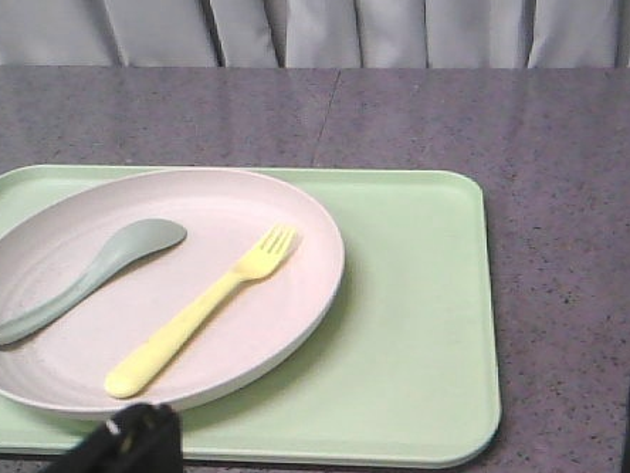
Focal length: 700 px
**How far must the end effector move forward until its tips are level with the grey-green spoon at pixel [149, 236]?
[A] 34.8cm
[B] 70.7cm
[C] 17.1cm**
A

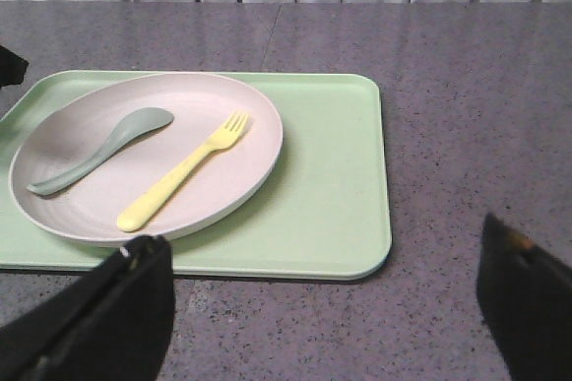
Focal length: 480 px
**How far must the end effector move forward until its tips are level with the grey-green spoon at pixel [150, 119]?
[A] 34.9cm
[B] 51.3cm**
A

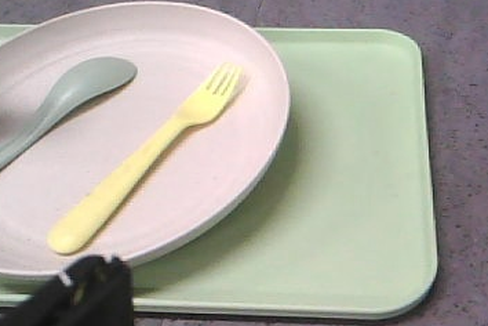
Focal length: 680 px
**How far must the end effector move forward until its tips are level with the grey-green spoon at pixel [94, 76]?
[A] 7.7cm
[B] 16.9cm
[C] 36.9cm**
C

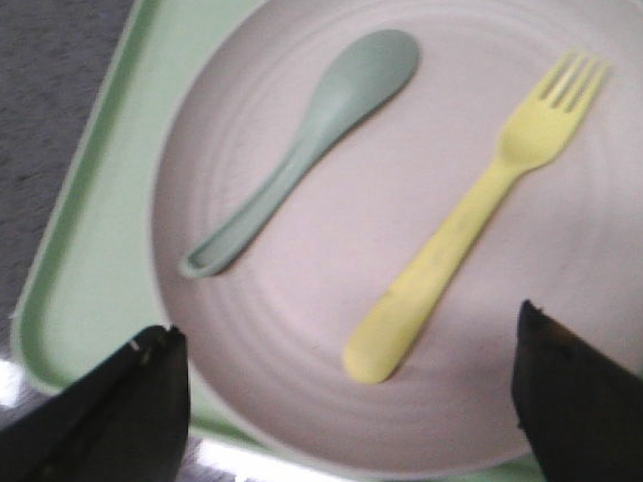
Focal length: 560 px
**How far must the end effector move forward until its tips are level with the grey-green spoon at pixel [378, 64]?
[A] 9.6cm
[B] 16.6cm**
B

